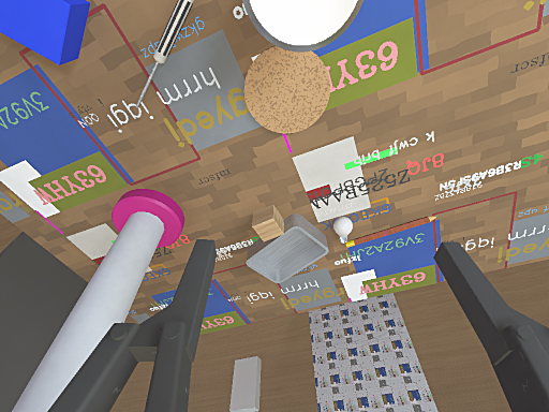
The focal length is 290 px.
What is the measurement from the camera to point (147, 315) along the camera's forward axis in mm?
545

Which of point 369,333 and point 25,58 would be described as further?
point 369,333

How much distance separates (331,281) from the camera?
0.478 m

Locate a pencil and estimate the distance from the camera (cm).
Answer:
[390,231], 39.8 cm

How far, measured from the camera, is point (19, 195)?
14.71 inches

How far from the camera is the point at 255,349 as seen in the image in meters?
2.230

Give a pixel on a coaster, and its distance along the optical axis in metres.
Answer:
[286,89], 0.286 metres

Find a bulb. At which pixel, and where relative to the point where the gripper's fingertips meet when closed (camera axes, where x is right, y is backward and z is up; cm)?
(343, 227), offset (6.9, -25.6, -1.1)

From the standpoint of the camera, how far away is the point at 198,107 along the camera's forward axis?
0.991ft

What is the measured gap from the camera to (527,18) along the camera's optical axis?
0.253 metres

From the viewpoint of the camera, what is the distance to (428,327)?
2.026 meters

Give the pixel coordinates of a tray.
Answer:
(287, 250)

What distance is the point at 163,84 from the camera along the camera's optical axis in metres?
0.288

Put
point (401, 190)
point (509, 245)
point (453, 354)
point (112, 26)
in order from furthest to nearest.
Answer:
point (453, 354)
point (509, 245)
point (401, 190)
point (112, 26)

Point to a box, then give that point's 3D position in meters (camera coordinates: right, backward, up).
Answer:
(46, 26), at (-0.184, -0.231, 0.145)

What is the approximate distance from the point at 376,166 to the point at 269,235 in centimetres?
15.8

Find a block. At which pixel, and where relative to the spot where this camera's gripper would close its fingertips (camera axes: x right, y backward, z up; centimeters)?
(268, 223), offset (-2.9, -24.2, -0.4)

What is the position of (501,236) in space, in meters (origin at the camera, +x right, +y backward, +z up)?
(0.328, -0.413, -0.044)

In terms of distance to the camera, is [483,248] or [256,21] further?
[483,248]

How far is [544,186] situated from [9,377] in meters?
1.700

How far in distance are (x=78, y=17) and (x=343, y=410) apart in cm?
140.7

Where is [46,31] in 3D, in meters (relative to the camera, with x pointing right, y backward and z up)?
(-0.186, -0.233, 0.142)

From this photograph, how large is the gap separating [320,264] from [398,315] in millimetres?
1111
